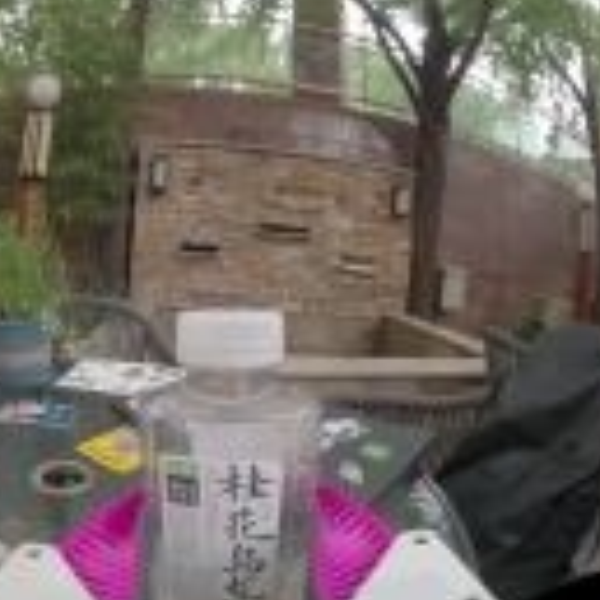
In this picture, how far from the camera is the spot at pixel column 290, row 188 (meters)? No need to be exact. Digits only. 3.2
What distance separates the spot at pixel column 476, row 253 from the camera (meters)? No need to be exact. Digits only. 3.8
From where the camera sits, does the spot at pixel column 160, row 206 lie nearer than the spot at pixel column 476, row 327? yes
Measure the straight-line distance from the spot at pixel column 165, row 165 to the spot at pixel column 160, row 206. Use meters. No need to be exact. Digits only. 0.3
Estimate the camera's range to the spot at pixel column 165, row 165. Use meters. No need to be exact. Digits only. 2.8
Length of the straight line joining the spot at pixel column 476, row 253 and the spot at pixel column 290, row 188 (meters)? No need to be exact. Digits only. 2.0
